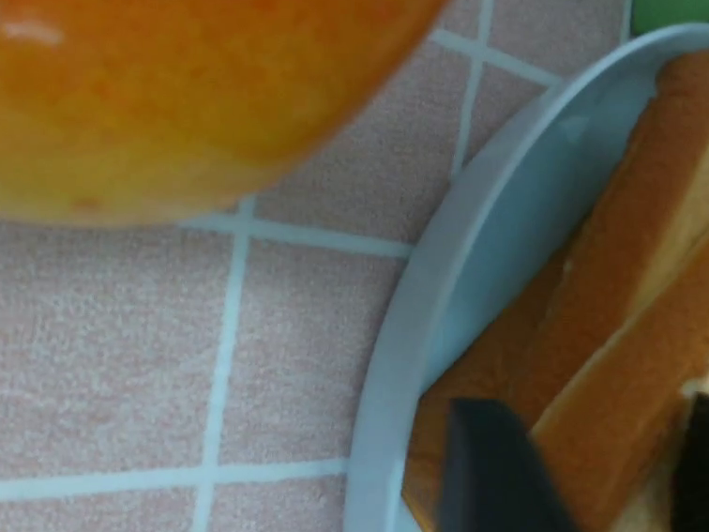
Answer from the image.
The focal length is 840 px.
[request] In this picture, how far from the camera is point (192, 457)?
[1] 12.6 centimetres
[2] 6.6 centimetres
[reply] 1
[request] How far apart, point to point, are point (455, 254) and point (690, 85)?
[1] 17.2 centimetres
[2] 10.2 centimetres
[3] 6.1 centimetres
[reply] 3
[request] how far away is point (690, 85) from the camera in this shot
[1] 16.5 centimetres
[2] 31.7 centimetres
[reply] 1
